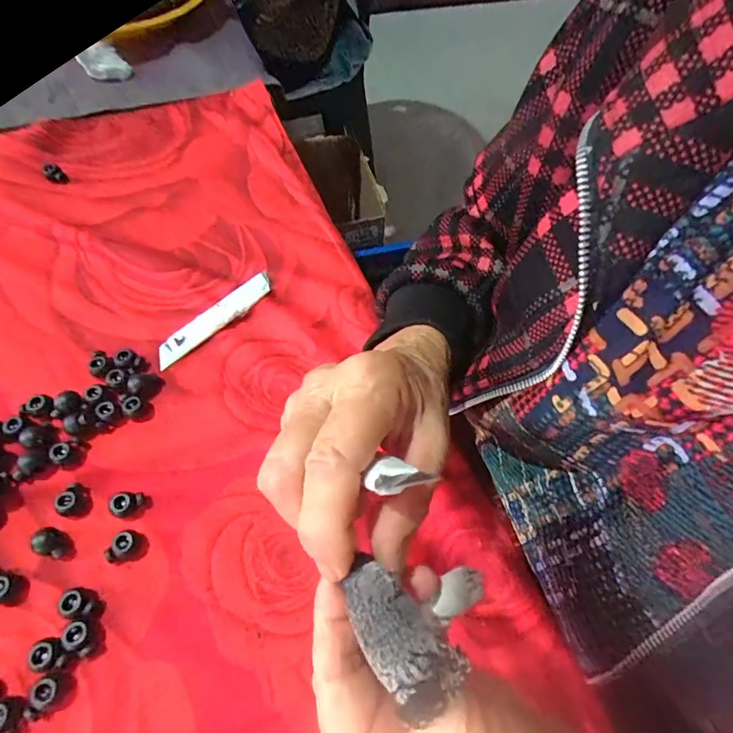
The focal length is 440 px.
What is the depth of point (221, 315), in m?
0.331
